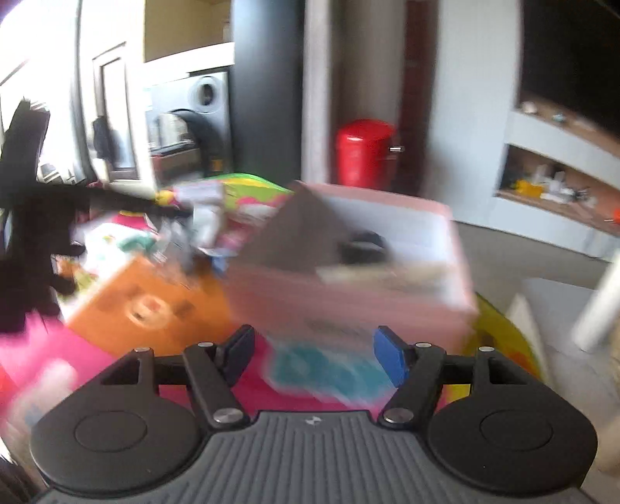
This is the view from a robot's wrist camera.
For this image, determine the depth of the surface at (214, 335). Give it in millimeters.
approx. 245 mm
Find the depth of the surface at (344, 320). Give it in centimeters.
approx. 21 cm
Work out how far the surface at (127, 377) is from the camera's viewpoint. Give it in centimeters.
approx. 7 cm
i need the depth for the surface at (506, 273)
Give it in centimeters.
approx. 125 cm
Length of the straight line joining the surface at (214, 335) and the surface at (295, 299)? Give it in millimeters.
approx. 89 mm
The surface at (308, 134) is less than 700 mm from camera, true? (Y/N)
N
